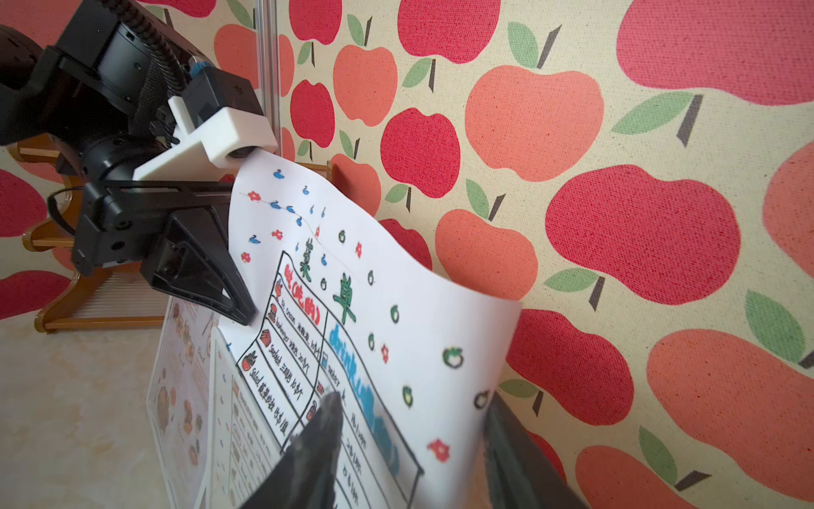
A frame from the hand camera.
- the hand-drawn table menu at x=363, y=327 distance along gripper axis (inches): 1.6
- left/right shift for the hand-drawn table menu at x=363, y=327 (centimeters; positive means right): -2.2
